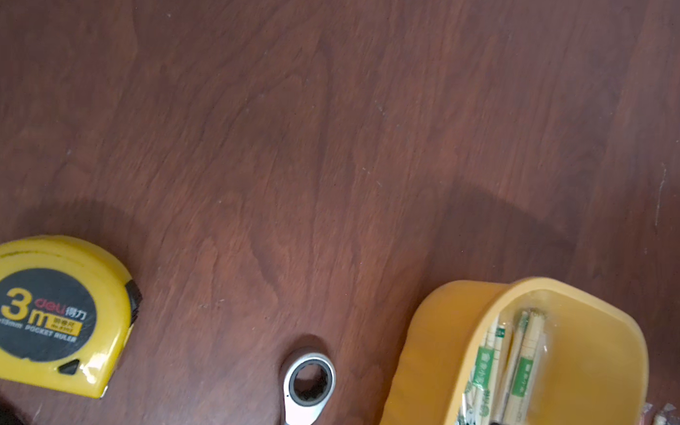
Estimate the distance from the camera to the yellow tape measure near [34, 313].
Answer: 12 centimeters.
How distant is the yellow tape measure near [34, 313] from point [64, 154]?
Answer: Somewhere around 7 centimeters.
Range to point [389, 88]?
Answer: That's 21 centimeters.
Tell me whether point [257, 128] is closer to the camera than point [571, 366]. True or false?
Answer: true
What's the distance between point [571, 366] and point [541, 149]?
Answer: Approximately 16 centimeters.
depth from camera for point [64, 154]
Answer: The depth is 15 centimeters.
